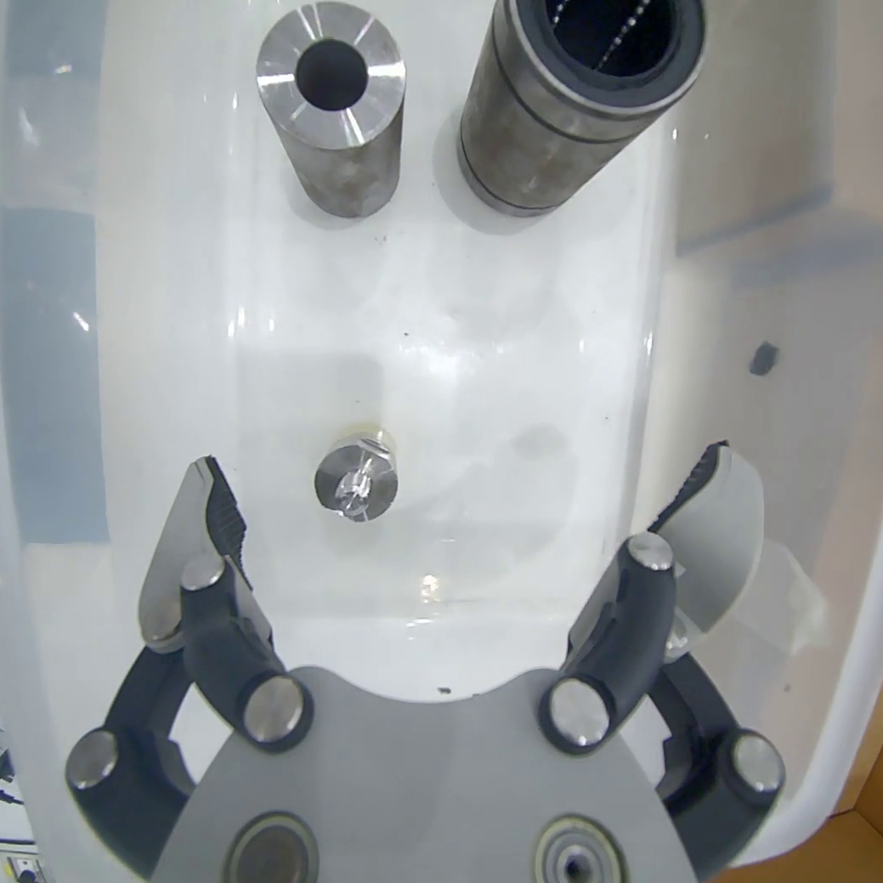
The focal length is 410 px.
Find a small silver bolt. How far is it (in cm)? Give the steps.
Position in the image: (355, 485)
Edge pixels: (323, 459), (395, 495)
Apparent span = √((395 - 323)² + (495 - 459)²) = 80 px
Physical span ≈ 2.4 cm
Depth = focal length × physical span / apparent span = 410 × 2.4 / 80 = 12.3 cm
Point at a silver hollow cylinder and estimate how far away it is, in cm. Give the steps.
Position in the image: (333, 110)
Edge pixels: (279, 137), (405, 77)
Apparent span = √((405 - 279)² + (137 - 77)²) = 140 px
Physical span ≈ 3.6 cm
Depth = focal length × physical span / apparent span = 410 × 3.6 / 140 = 10.5 cm
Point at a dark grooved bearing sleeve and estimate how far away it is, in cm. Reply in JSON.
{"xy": [577, 102], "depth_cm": 8.8}
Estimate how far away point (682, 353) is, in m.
0.16
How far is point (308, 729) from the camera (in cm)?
5.5
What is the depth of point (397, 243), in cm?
15.6
